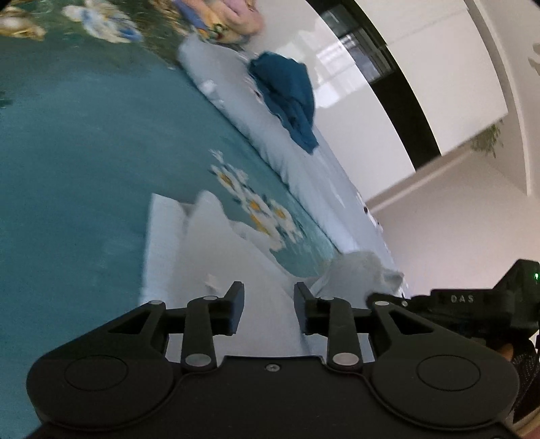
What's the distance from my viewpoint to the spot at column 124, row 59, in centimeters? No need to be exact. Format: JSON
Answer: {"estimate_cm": 27}
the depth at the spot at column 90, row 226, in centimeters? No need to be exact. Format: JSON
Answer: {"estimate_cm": 15}
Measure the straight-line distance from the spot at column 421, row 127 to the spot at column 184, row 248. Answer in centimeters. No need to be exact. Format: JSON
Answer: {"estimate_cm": 206}
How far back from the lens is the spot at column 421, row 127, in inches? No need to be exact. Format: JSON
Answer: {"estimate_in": 64}
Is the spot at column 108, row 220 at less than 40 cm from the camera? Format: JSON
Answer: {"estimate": true}
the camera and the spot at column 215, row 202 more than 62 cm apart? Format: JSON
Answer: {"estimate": false}
